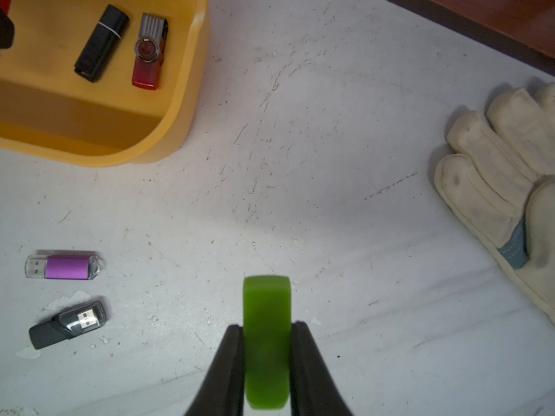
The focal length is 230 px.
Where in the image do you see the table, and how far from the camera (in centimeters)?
(332, 180), 21.0 centimeters

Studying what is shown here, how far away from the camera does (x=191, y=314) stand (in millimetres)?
195

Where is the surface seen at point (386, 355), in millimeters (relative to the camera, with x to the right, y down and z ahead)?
(97, 123, 218)

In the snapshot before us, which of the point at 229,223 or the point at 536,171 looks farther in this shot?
the point at 536,171

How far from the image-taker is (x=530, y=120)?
21.8cm

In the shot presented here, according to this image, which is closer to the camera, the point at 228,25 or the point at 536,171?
the point at 228,25

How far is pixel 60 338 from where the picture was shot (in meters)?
0.176

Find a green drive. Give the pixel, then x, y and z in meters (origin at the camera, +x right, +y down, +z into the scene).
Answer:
[266,305], at (-0.004, 0.032, 0.082)

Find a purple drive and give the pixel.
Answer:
(63, 267)

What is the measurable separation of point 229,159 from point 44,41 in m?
0.173

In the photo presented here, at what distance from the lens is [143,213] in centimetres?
19.0

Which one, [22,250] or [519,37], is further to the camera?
[519,37]

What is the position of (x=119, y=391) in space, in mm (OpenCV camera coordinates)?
(-131, 141, 188)

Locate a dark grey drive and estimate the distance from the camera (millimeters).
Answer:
(51, 334), 174 millimeters

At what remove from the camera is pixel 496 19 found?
21.2 centimetres

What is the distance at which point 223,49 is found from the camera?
19.7cm

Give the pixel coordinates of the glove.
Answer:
(531, 201)

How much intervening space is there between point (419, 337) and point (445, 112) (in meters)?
0.195

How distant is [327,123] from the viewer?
20.9 cm

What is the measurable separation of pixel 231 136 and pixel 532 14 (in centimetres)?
28.4

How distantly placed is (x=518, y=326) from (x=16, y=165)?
0.463 meters

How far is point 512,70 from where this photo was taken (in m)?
0.232
